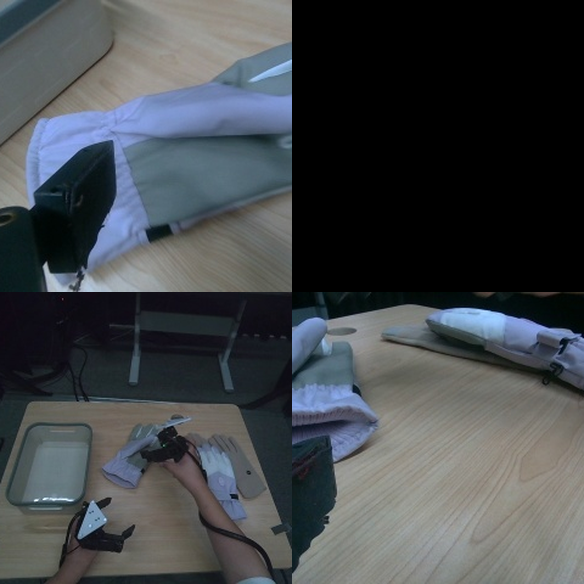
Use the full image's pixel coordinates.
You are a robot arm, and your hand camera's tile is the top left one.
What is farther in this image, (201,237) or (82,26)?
(82,26)

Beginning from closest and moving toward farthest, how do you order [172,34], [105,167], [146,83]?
[105,167] → [146,83] → [172,34]

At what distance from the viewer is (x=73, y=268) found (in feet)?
0.241

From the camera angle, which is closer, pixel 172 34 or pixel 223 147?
pixel 223 147

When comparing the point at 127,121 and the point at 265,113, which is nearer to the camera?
the point at 265,113

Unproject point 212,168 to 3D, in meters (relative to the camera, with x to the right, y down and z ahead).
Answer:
(0.043, 0.014, 0.165)

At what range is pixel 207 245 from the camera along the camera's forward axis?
0.170m

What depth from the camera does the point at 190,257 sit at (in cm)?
16.9

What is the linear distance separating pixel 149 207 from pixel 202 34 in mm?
186

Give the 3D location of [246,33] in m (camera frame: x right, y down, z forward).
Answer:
(0.098, -0.111, 0.247)

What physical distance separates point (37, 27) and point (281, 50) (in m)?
0.190

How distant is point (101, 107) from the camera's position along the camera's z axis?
0.803 ft

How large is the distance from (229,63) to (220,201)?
0.138m

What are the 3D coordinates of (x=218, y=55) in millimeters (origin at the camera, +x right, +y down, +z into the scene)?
(69, -86, 242)

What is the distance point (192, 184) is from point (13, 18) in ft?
0.535

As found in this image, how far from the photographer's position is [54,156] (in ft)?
0.613

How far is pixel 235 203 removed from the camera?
15.8cm

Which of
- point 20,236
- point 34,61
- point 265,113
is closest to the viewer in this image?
point 20,236

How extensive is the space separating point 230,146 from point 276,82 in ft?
0.208

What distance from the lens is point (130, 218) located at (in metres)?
0.161

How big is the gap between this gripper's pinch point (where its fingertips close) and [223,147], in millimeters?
65

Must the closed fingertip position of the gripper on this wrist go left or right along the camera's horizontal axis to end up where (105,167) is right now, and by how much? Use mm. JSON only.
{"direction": "left", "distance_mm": 38}

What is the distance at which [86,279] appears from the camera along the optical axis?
0.591 feet

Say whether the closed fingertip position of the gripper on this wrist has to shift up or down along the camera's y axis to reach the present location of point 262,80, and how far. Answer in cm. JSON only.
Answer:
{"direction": "up", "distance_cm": 5.7}

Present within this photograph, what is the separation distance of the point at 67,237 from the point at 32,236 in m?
0.012

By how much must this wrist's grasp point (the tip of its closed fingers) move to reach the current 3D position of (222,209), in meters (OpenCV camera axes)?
(0.023, 0.031, 0.050)

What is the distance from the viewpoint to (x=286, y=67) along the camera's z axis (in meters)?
0.191
